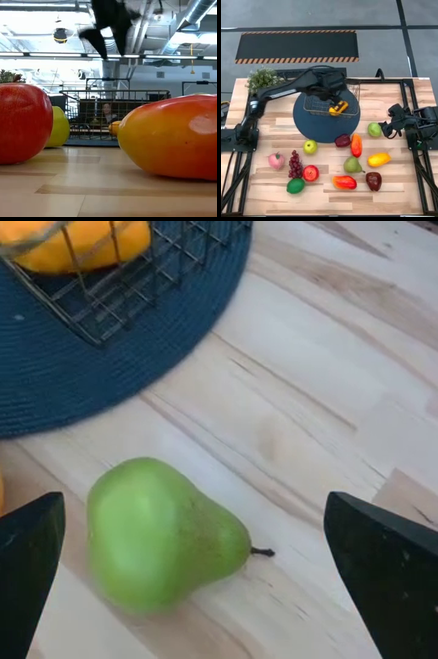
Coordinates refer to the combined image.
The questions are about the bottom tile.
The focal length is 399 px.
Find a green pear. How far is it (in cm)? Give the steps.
Pixel: (162, 534)
Edge pixels: (130, 459), (195, 589)
Span in pixels = sqrt((195 - 130)^2 + (589 - 459)^2) = 145 px
True span: about 6.8 cm
Depth = focal length * true span / span in pixels = 399 * 6.8 / 145 = 18.7 cm
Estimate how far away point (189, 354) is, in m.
0.275
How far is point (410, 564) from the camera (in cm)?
7.4
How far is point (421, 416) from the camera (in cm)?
24.1
